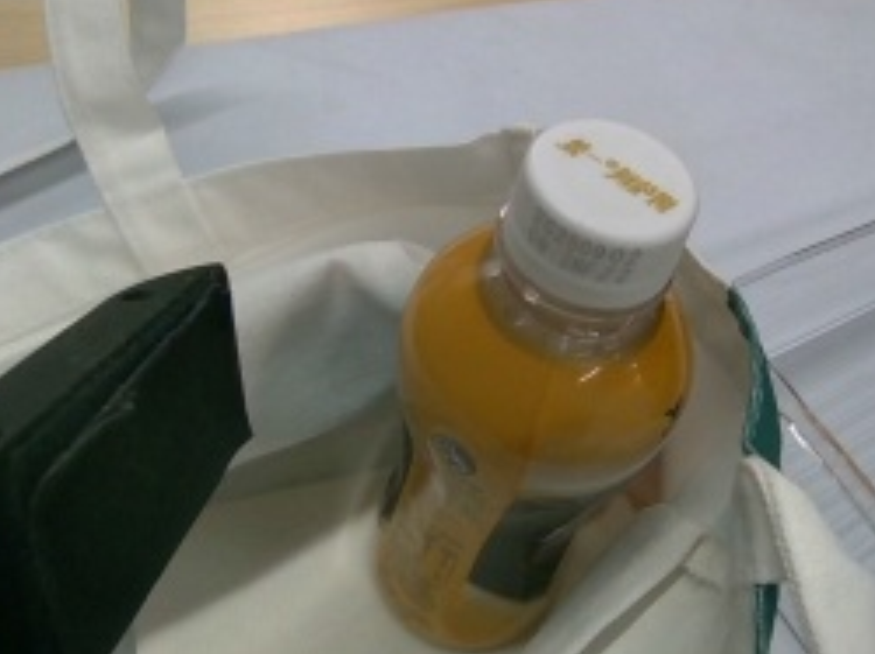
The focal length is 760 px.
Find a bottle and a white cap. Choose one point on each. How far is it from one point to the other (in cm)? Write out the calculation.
Bottle: at (547, 354), depth: about 13.0 cm
White cap: at (603, 201), depth: about 11.7 cm
Offset in the image plane: about 2.7 cm
Depth offset = 13.0 - 11.7 = 1.3 cm
Total distance = sqrt(offset in the image plane^2 + depth offset^2) = sqrt(2.7^2 + 1.3^2) = 3.0 cm
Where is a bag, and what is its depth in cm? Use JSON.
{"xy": [323, 229], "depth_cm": 24.3}
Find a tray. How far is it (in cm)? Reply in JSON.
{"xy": [866, 306], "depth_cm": 35.5}
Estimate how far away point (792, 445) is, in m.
0.29
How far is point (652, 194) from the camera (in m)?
0.12
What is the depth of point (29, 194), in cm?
29.4
